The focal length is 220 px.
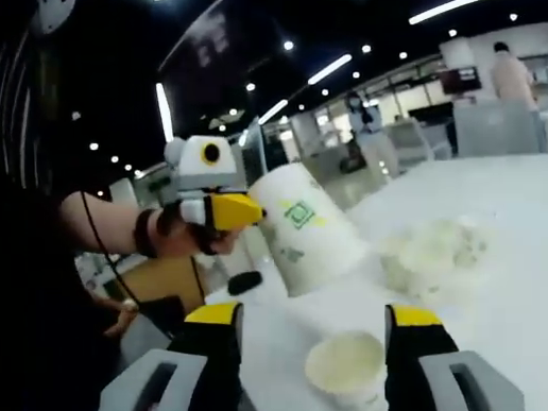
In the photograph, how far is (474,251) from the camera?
0.240m

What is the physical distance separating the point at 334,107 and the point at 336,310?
621.3 cm

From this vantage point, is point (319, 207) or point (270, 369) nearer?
point (319, 207)

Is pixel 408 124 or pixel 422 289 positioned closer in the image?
pixel 422 289

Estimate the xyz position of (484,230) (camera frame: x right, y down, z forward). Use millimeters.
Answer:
(319, 40, 231)

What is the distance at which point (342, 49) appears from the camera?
360.3cm

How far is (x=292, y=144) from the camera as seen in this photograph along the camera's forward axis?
6.091m

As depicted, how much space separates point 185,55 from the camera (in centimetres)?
65.5

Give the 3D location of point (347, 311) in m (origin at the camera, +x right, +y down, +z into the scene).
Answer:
(0.115, 0.174, 0.324)

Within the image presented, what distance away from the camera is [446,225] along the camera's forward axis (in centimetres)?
28.1

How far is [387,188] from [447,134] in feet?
12.288

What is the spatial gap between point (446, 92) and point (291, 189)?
3101 mm

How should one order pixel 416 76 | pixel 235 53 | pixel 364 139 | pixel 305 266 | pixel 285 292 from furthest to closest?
pixel 416 76 > pixel 364 139 > pixel 235 53 > pixel 285 292 > pixel 305 266

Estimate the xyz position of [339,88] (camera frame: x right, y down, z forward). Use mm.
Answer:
(1700, -3260, 5460)

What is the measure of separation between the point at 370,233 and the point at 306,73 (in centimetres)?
497.3

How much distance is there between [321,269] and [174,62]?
92.8 centimetres

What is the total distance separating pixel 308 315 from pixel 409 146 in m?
2.075

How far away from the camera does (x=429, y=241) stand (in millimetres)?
267

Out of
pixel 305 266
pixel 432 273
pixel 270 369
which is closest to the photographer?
pixel 305 266

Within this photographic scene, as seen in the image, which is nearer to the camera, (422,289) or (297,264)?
(297,264)

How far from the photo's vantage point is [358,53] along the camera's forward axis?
3.532 m

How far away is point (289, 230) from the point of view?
0.176 metres

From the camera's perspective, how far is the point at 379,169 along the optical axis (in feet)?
9.663
